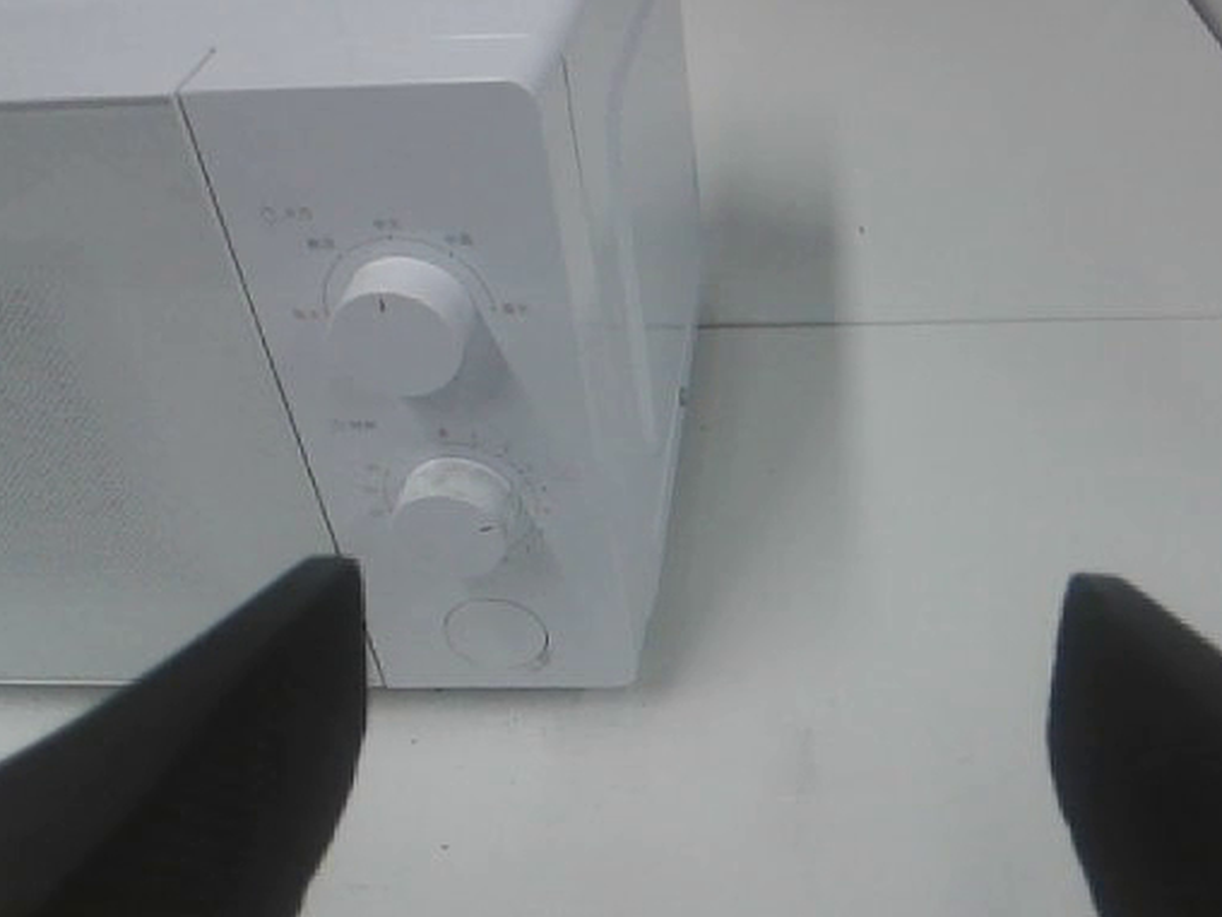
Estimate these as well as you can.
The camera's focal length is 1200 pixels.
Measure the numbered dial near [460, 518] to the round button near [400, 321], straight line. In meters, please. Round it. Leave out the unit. 0.07
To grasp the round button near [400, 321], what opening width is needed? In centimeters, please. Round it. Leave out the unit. 3
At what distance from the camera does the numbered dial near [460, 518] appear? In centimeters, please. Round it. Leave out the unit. 36
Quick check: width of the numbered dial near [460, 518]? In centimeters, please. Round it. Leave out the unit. 4
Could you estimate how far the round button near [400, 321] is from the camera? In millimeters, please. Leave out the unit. 318
